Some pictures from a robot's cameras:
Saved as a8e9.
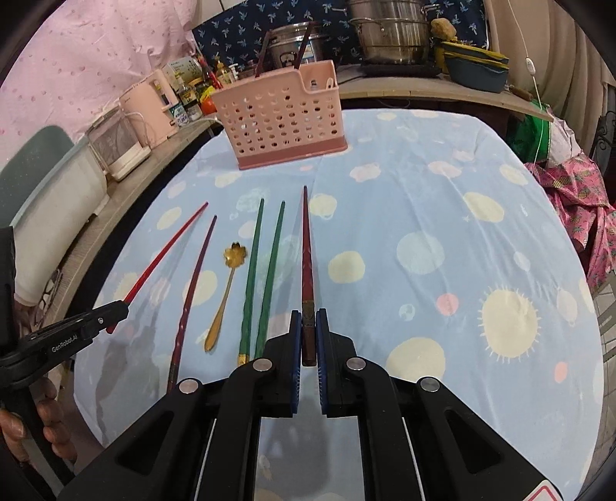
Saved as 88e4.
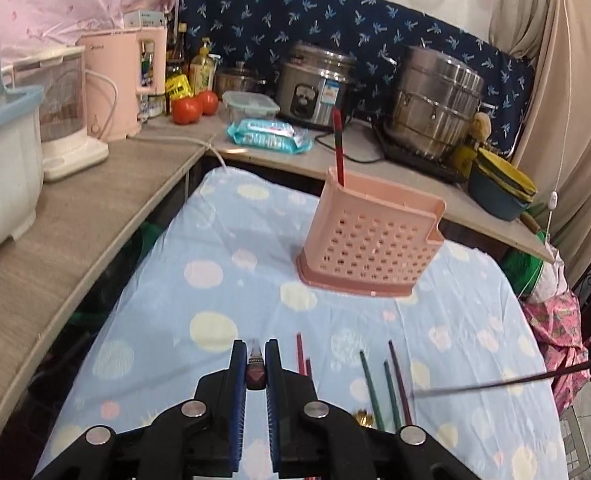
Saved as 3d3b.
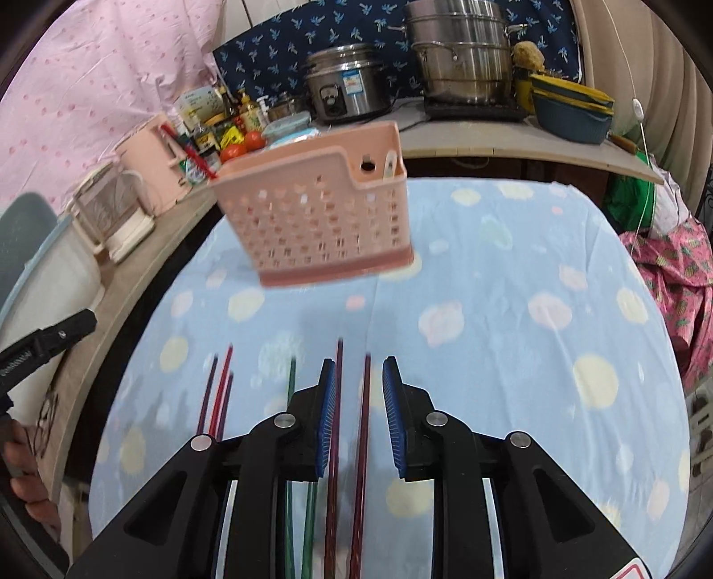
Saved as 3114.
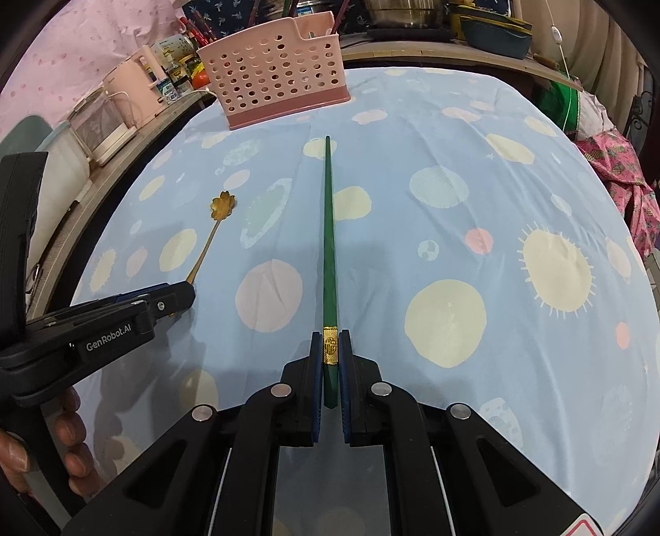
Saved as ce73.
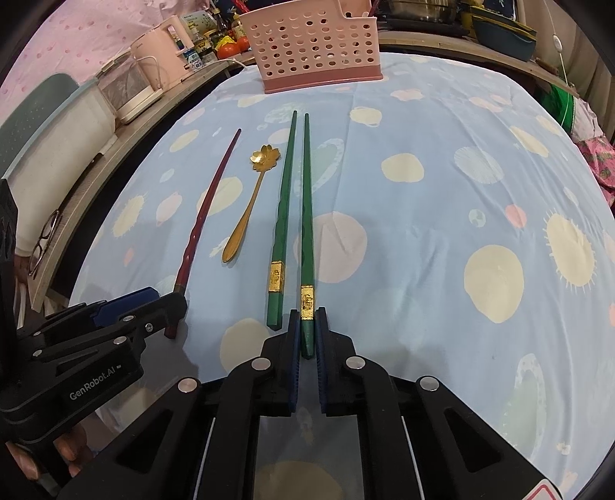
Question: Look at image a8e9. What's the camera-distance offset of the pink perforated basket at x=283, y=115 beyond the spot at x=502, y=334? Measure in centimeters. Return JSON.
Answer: {"result_cm": 16.2}

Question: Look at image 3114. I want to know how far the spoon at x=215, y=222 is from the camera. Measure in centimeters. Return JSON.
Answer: {"result_cm": 20.5}

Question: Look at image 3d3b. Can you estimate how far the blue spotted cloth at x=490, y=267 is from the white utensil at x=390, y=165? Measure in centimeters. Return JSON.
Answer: {"result_cm": 15.1}

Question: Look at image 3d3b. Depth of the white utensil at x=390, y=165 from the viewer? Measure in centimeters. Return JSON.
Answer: {"result_cm": 26.1}

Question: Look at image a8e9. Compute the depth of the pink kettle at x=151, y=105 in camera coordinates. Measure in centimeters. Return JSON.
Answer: {"result_cm": 51.0}

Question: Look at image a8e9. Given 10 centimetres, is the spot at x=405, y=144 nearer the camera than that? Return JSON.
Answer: {"result": false}

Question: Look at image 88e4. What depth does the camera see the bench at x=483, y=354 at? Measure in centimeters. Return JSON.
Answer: {"result_cm": 39.3}

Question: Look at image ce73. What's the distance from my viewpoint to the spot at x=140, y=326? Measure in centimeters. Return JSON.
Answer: {"result_cm": 9.7}

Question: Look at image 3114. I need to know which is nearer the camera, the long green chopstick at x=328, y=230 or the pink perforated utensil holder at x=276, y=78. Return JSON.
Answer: {"result": "long green chopstick"}

